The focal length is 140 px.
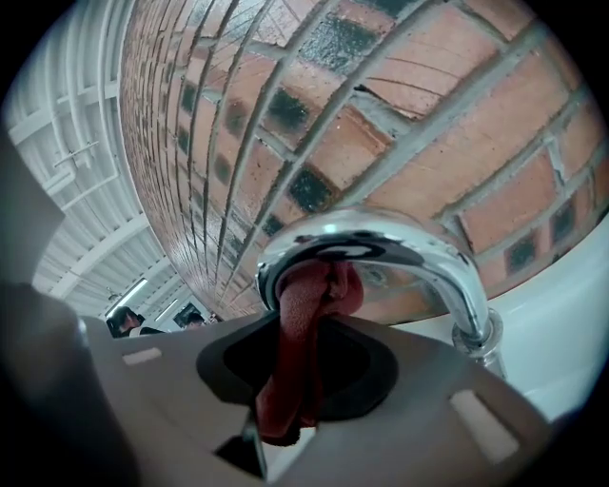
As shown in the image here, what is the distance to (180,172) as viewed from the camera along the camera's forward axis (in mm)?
239

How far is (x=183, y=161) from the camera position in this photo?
212mm

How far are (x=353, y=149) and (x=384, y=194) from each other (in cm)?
4.4

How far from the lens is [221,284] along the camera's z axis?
1.955 feet

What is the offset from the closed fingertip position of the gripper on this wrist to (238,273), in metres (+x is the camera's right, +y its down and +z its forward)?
(-0.178, 0.035, 0.269)

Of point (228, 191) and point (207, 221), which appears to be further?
point (207, 221)

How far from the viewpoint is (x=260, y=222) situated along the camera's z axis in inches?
7.93

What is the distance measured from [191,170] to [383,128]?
0.307m

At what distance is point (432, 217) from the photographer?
9.6 cm

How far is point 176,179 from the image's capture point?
0.265 m

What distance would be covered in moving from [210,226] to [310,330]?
32.1 cm

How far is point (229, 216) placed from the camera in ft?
0.761

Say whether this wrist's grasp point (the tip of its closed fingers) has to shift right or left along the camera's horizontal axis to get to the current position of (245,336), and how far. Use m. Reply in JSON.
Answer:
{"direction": "left", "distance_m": 0.022}

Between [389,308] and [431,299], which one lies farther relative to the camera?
[389,308]

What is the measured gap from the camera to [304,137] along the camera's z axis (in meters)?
0.109

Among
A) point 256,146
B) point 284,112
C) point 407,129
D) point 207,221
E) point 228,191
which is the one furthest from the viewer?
point 207,221

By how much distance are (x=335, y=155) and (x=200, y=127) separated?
0.204 m

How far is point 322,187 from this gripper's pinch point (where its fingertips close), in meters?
0.109

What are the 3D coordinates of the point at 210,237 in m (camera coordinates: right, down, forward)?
(-0.242, -0.012, 0.332)

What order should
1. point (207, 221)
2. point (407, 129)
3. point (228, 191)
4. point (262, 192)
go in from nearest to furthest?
point (407, 129), point (262, 192), point (228, 191), point (207, 221)

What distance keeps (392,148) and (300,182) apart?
8.7cm

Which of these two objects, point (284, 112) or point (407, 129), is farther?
point (284, 112)

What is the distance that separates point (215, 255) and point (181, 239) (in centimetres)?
34.1

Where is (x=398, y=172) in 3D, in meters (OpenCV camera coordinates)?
(0.072, -0.053, 0.093)

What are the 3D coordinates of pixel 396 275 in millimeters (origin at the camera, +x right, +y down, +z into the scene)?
(104, 38, 146)

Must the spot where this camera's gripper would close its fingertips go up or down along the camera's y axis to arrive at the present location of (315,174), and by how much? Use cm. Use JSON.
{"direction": "up", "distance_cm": 11.6}

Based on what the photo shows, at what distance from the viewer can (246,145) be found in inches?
5.39
